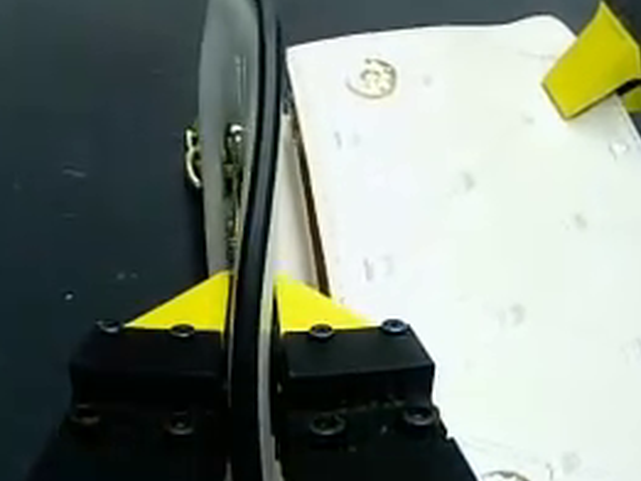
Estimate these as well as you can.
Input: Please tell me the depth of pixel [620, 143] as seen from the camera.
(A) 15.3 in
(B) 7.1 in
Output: (B) 7.1 in
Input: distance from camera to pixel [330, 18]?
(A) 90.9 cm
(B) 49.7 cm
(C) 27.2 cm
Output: (C) 27.2 cm
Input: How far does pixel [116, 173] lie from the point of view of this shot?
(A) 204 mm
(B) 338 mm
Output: (A) 204 mm
